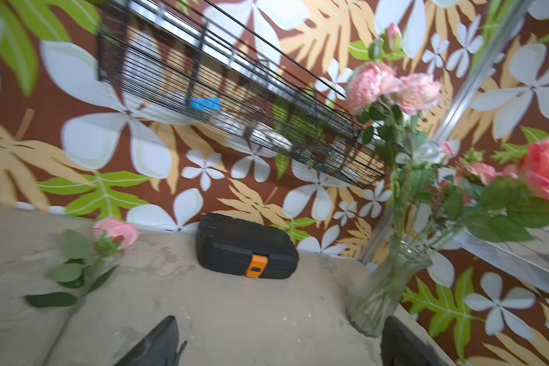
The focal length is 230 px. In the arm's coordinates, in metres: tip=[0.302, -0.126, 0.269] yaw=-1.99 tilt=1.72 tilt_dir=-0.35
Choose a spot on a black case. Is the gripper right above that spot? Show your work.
Black case: at (231, 239)
Spot straight below the gripper: below the picture
Offset right in the picture ≈ -0.034 m
Offset up in the picture ≈ 0.377 m
Picture right, in the arm's axes = (cos(yaw), sin(yaw)) = (cos(-1.99), sin(-1.99)) = (-0.407, -0.913)
Picture up, in the arm's axes = (-sin(yaw), cos(yaw)) = (0.913, -0.407)
Move = offset right * picture right + offset up * picture up = -0.034 * (-0.407, -0.913) + 0.377 * (0.913, -0.407) = (0.358, -0.122) m
Goal = tip + move = (0.302, -0.126) + (0.358, -0.122) = (0.660, -0.248) m
Distance to move = sqrt(0.358^2 + (-0.122)^2) = 0.378 m
Lined up (within 0.02 m)? 0.378 >= 0.02, so no
